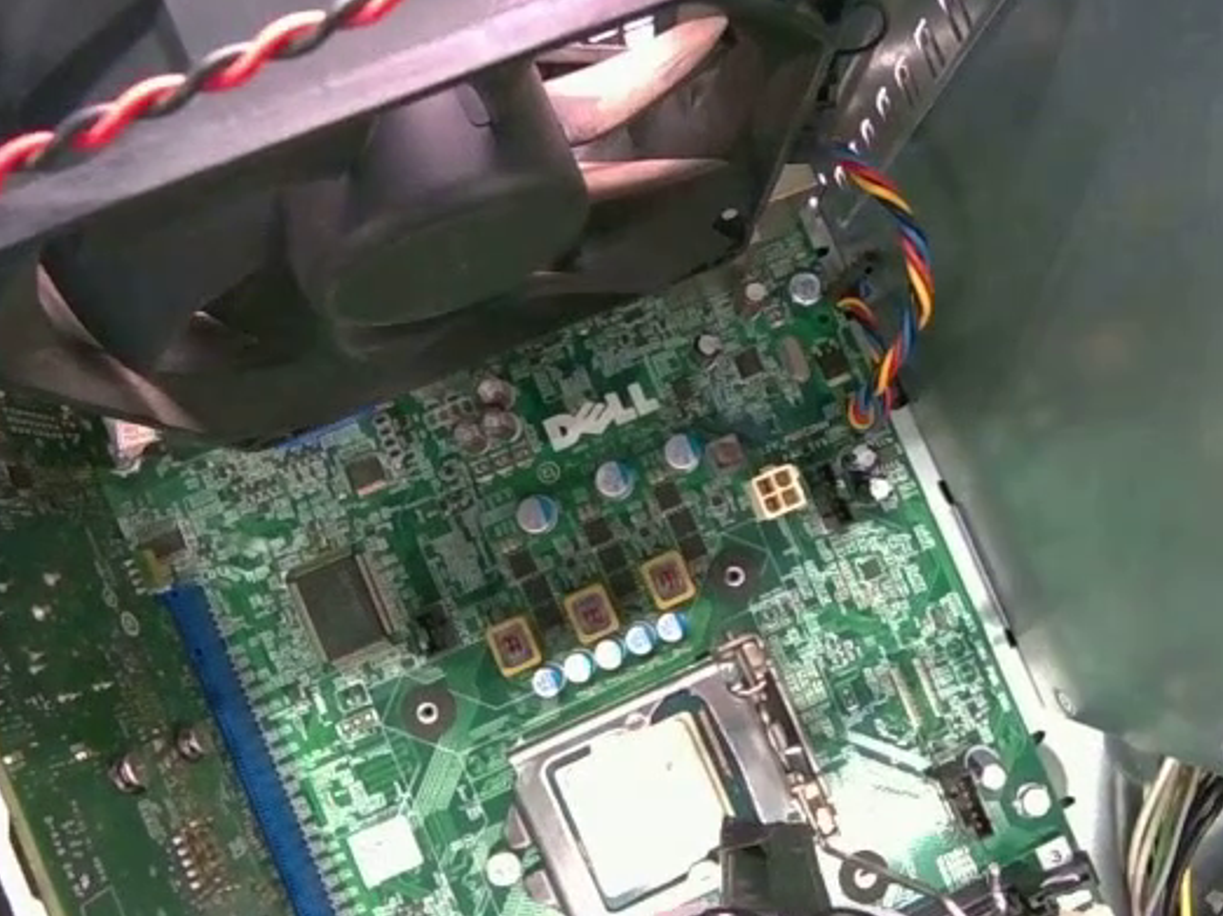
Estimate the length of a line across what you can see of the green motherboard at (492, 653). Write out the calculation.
True size: about 18.4 cm
Edge pixels: (4, 771), (945, 544)
Size in pixels = sqrt((945 - 4)^2 + (771 - 544)^2) = 968 px
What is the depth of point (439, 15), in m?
0.072
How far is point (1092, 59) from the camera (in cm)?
11.9
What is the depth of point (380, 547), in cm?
20.9
